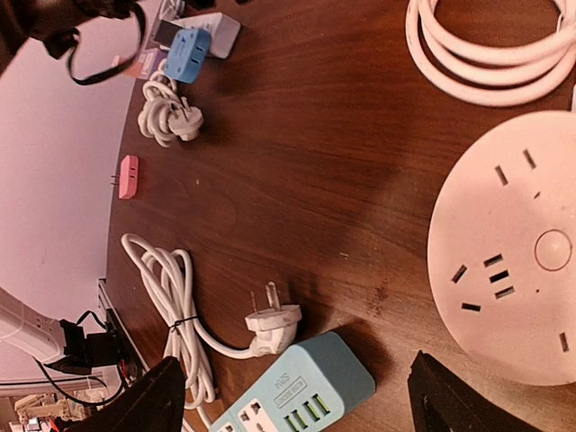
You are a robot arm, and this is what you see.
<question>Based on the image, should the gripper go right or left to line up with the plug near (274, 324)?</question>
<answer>Left</answer>
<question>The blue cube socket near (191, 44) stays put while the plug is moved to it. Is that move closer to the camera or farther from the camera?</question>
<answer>Farther</answer>
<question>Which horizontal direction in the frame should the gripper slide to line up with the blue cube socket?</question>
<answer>Left</answer>
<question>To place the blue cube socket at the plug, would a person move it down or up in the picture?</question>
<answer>Down</answer>
